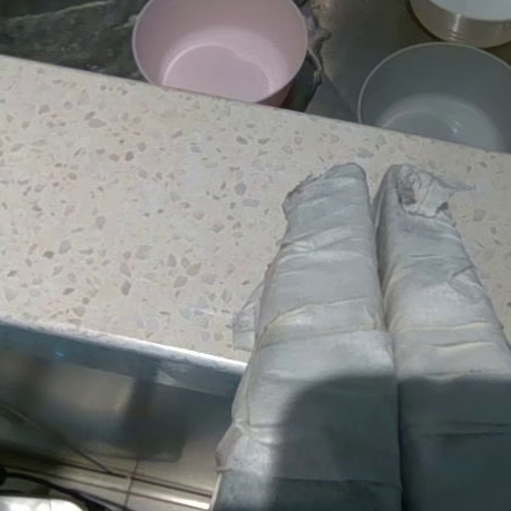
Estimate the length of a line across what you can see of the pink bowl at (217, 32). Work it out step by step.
Physical span ≈ 13.1 cm
Edges: (139, 18), (305, 49)
Span in pixels = √((305 - 139)² + (49 - 18)²) = 169 px
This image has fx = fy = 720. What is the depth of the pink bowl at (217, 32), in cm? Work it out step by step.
Distance = focal length · physical span / span in pixels = 720 · 13.1 / 169 = 55.8 cm
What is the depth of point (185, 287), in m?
0.212
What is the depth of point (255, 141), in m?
0.238
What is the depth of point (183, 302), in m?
0.209
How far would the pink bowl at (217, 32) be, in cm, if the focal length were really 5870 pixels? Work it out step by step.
Distance = focal length · physical span / span in pixels = 5870 · 13.1 / 169 = 455.0 cm
